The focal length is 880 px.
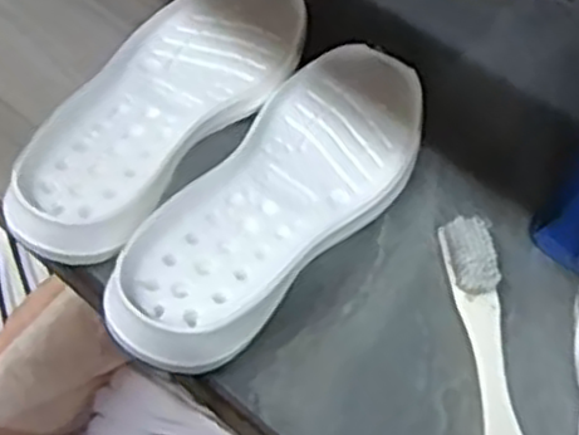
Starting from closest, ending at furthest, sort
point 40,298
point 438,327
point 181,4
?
point 438,327
point 181,4
point 40,298

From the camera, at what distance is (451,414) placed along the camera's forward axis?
1.738 ft

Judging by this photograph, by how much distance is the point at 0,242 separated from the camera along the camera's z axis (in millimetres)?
1175

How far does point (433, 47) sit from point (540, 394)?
11.88 inches

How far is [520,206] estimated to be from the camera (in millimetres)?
628

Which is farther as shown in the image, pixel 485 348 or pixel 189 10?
pixel 189 10

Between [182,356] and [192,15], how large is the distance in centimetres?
28.8

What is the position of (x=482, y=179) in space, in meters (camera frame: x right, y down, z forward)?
(0.134, -0.029, 0.637)

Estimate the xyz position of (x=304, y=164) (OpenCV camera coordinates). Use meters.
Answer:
(0.009, -0.037, 0.598)

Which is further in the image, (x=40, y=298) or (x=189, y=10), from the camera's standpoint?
(x=40, y=298)

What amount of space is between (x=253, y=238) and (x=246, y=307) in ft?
0.19

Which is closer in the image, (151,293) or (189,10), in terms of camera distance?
(151,293)

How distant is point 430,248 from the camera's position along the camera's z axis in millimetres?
596

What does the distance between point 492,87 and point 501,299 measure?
17.9 cm

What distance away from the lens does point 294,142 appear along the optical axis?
607 millimetres

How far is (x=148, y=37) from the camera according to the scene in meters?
0.65

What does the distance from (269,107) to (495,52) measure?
10.70 inches

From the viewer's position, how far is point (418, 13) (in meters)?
0.80

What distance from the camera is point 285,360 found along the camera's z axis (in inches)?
20.83

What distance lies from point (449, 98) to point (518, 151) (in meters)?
0.07

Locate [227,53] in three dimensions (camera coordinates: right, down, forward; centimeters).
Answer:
(-4.8, -12.5, 65.8)

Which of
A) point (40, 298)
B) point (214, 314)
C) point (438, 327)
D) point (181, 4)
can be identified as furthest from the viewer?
point (40, 298)

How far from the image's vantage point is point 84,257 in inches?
20.84
